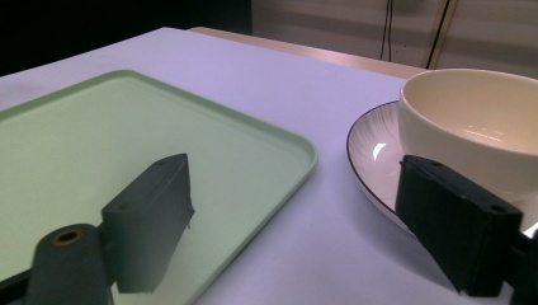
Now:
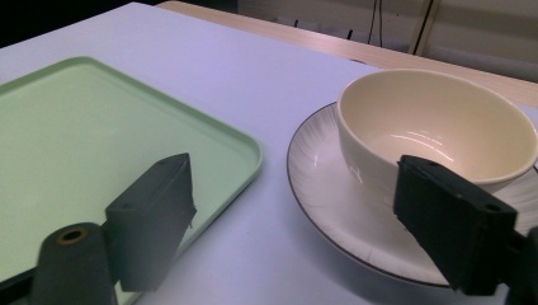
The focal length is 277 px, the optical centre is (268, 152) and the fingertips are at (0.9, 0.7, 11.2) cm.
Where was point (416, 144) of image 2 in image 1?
[473, 141]
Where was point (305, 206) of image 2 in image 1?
[372, 199]
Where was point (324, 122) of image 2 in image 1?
[373, 123]
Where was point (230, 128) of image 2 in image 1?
[279, 130]
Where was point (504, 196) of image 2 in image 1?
out of view
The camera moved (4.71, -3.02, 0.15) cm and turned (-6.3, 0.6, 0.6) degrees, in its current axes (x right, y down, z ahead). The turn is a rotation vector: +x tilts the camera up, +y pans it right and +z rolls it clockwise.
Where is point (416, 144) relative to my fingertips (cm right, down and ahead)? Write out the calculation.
Match in image 1: (473, 141)
Lens distortion: small
Corrected for the turn = (473, 141) rotated by (6.3, -0.6, -0.6) degrees = (470, 108)
Parallax in x = 470 - 416 = 54 px
Pixels from centre = 470 - 268 = 202 px
Depth = (focal length × move right - pixels from centre × move ahead) / parallax = (277 × 4.71 - 202 × 0.15) / 54 = (1304.67 - 30.3) / 54 = 1274.37 / 54 = 23.6 cm
Right of the camera = (x - centre x) × depth / focal length = (416 - 268) × 23.6 / 277 = 12.6 cm
Down from the camera = (y - centre y) × depth / focal length = (144 - 152) × 23.6 / 277 = -0.7 cm
From the fingertips = (right, down, depth) - fingertips = (12.6, -0.7, 23.6) - (0.9, 0.7, 11.2) = (11.7, -1.4, 12.4) cm
Between the fingers? no
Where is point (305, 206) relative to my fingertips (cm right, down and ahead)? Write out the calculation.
Match in image 1: (372, 199)
Lens distortion: small
Corrected for the turn = (372, 199) rotated by (6.3, -0.6, -0.6) degrees = (368, 167)
Parallax in x = 368 - 305 = 63 px
Pixels from centre = 368 - 268 = 100 px
Depth = (focal length × move right - pixels from centre × move ahead) / parallax = (277 × 4.71 - 100 × 0.15) / 63 = (1304.67 - 15) / 63 = 1289.67 / 63 = 20.5 cm
Right of the camera = (x - centre x) × depth / focal length = (305 - 268) × 20.5 / 277 = 2.7 cm
Down from the camera = (y - centre y) × depth / focal length = (206 - 152) × 20.5 / 277 = 4.0 cm
From the fingertips = (right, down, depth) - fingertips = (2.7, 4.0, 20.5) - (0.9, 0.7, 11.2) = (1.8, 3.3, 9.3) cm
Between the fingers? no
